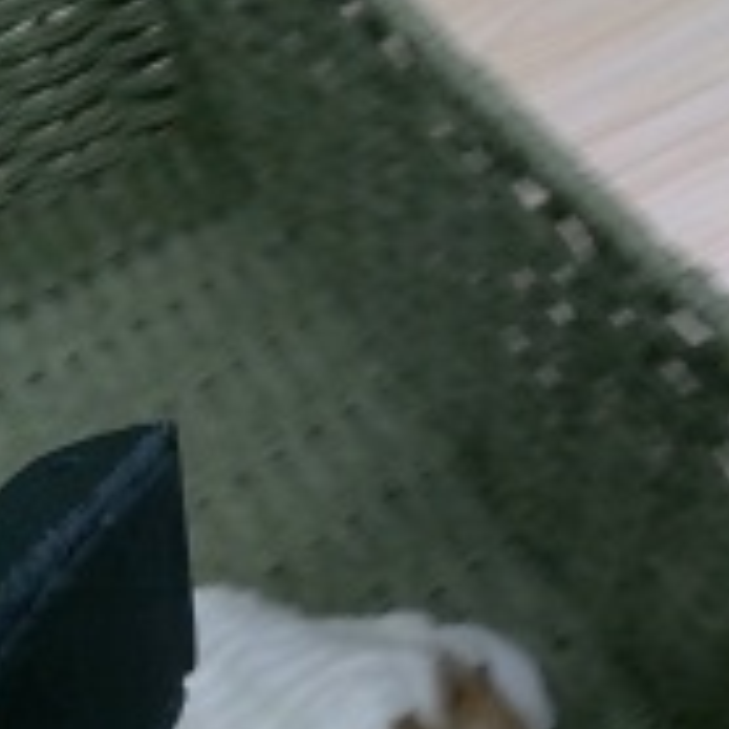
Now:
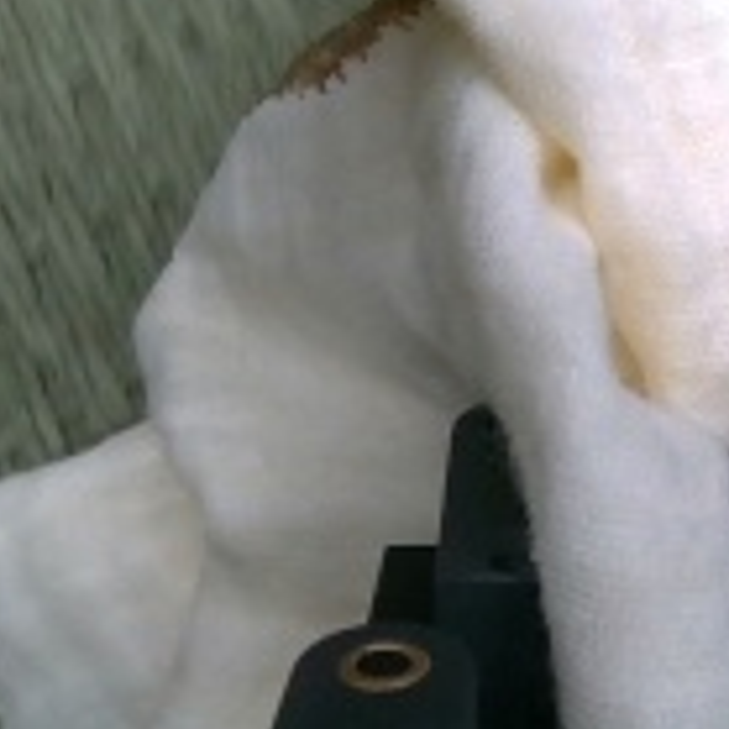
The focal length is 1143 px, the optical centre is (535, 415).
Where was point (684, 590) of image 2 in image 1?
out of view
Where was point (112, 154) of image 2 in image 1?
out of view
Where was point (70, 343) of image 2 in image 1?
out of view
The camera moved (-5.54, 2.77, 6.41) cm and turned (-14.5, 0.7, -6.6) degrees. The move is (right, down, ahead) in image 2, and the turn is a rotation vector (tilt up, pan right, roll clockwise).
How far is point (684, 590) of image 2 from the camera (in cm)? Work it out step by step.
Match in image 1: out of view, so can't triangulate
Depth ≈ 8.0 cm
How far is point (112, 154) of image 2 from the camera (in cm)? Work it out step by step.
Match in image 1: out of view, so can't triangulate
Depth ≈ 18.7 cm
